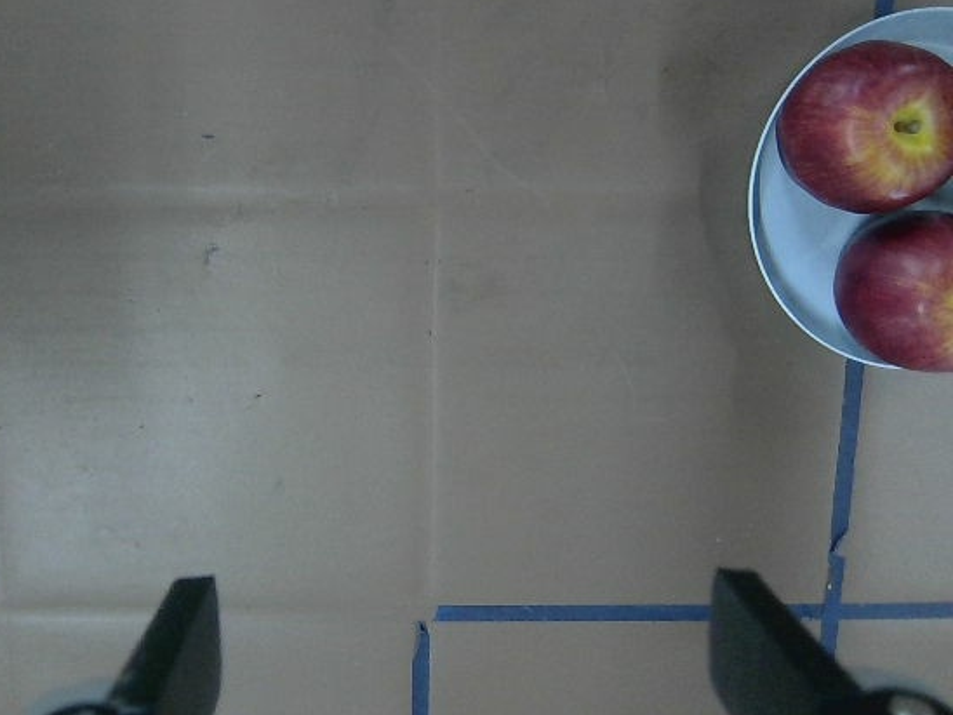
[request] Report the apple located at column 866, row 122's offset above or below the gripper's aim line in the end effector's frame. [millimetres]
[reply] 117 millimetres up.
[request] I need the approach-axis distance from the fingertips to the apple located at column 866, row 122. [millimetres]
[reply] 211 millimetres forward.
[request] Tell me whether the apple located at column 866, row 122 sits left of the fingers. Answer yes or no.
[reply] no
